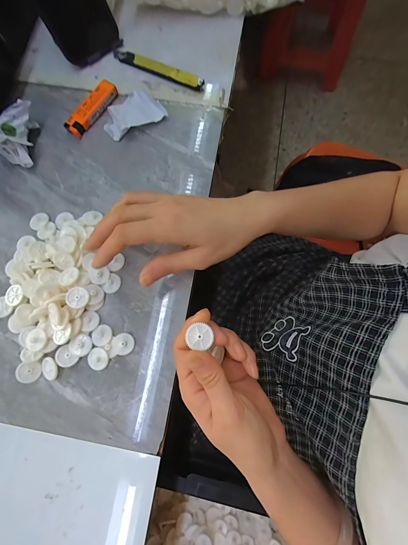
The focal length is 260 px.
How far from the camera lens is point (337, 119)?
1.268 meters

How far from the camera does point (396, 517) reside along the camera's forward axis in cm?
15.8

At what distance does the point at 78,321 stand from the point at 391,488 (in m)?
0.279

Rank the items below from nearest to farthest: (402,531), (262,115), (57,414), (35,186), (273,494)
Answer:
(402,531)
(273,494)
(57,414)
(35,186)
(262,115)

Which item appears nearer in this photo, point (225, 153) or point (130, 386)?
point (130, 386)

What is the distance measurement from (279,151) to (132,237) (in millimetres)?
1222

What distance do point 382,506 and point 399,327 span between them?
0.376 ft

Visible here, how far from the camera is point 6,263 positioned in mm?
289

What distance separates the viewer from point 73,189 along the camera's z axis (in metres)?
0.310

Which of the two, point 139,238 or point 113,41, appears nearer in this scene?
point 139,238

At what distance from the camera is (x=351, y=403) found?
199 mm

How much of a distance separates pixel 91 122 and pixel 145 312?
0.820 ft

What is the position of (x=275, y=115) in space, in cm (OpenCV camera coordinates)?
(35.3, -77.0, 126.8)

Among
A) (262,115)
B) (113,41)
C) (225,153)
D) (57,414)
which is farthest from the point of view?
(262,115)

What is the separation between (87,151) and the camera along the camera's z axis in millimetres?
322

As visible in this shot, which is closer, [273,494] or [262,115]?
[273,494]

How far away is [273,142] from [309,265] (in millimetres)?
1060

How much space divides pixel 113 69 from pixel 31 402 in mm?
414

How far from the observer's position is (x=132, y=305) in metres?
0.275

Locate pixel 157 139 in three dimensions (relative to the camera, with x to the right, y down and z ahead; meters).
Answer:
(-0.058, -0.166, 0.325)

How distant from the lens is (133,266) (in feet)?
0.948

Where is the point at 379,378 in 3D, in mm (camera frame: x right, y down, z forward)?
(124, 75, 182)

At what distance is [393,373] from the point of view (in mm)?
177
